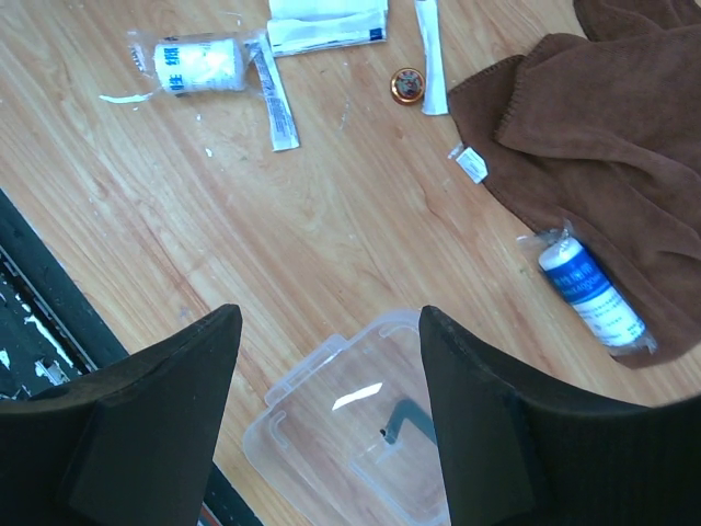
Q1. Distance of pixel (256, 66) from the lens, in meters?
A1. I'd say 0.304 m.

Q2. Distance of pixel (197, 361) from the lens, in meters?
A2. I'd say 0.109 m.

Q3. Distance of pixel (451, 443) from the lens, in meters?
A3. I'd say 0.106 m.

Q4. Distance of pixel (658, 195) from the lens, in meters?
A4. I'd say 0.302 m.

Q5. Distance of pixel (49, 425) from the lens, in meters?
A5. I'd say 0.055 m.

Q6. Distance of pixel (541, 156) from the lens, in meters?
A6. I'd say 0.309 m.

